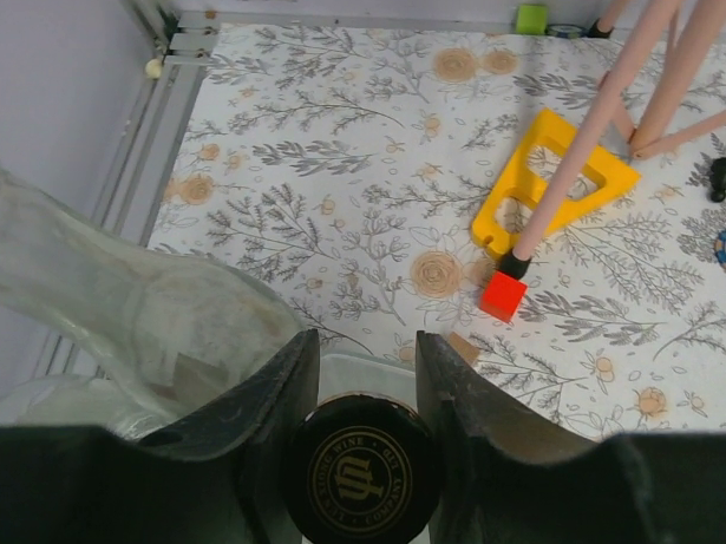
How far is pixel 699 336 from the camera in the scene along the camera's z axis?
0.347 metres

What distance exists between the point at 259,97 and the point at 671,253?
1.230 feet

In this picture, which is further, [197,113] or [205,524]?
[197,113]

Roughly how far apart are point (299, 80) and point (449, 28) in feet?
0.491

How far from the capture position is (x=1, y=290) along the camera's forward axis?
125mm

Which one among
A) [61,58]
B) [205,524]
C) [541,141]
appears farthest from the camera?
[61,58]

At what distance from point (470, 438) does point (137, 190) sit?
477 millimetres

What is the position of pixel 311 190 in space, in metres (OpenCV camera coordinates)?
(-0.044, -0.069, 0.433)

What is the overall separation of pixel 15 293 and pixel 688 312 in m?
0.393

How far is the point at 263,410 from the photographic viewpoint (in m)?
0.086

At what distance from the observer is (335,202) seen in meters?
0.426

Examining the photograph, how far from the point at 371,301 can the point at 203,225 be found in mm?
161

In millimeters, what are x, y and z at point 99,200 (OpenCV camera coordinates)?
(-257, -70, 503)

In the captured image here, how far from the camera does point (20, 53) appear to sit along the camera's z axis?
40.9cm

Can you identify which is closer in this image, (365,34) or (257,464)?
(257,464)

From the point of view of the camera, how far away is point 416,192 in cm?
41.9

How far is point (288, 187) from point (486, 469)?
39.0 cm

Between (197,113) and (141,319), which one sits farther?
(197,113)

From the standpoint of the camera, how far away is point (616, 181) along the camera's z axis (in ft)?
1.253

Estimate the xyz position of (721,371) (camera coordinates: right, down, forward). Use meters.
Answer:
(0.248, 0.068, 0.337)

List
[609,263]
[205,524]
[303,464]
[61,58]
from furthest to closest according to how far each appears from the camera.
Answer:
[61,58], [609,263], [303,464], [205,524]

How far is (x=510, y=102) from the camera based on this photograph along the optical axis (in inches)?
17.19

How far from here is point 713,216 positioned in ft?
1.233
